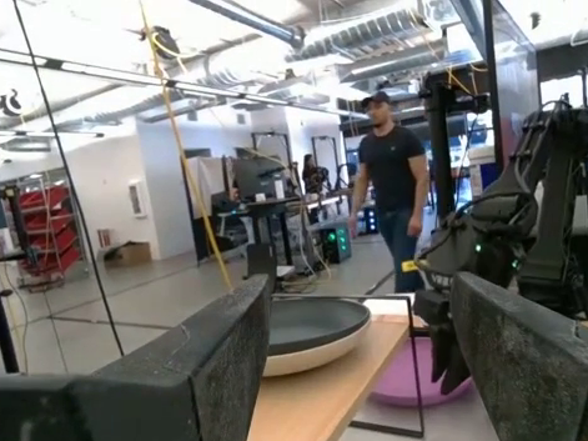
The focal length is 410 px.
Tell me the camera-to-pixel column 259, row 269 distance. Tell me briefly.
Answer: Somewhere near 4001 mm.
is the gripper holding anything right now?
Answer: No, the jaws are open with nothing gripped between them.
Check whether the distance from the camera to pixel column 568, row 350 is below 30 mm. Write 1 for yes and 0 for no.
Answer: 0
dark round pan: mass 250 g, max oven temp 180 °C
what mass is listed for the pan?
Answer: 250 g
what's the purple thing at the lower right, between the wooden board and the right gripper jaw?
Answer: It looks like a round purple plate or shallow dish, partly hidden.
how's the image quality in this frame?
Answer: Brightly lit, slightly soft and grainy
